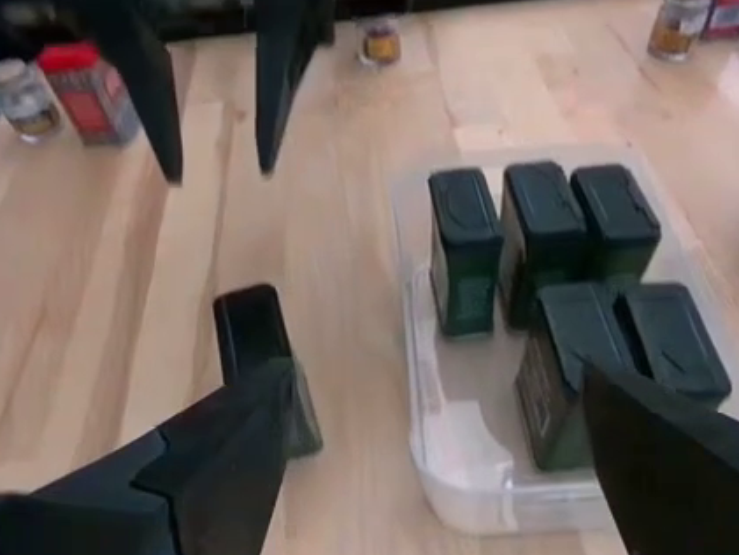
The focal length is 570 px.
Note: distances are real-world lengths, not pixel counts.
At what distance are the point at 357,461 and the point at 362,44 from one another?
1.312 feet

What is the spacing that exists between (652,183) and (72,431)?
1.379 ft

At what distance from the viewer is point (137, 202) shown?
1.473 feet

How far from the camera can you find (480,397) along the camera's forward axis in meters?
0.32

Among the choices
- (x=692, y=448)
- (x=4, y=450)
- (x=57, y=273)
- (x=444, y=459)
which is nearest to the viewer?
(x=692, y=448)

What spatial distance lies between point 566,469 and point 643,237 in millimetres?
119

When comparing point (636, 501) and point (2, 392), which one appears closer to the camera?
point (636, 501)

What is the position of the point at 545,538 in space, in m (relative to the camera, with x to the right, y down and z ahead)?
(0.084, 0.124, 0.266)

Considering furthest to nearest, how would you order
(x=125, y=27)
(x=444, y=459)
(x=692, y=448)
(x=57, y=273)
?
(x=57, y=273) > (x=444, y=459) > (x=125, y=27) > (x=692, y=448)

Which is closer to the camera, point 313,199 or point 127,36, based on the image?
point 127,36

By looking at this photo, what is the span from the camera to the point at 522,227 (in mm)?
283

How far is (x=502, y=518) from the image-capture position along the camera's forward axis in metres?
0.27

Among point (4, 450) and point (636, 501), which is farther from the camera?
point (4, 450)

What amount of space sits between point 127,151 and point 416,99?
0.26m

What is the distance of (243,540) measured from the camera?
7.9 centimetres

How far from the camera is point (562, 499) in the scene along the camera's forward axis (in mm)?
273

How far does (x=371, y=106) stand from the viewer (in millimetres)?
507

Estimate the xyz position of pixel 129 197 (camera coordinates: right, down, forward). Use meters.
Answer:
(-0.191, -0.064, 0.455)

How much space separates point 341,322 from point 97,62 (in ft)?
0.95

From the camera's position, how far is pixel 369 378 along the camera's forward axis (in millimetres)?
331

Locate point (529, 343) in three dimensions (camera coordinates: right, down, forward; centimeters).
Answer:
(7.8, 3.2, 27.5)

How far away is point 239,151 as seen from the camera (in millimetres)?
480

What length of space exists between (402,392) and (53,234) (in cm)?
29.8
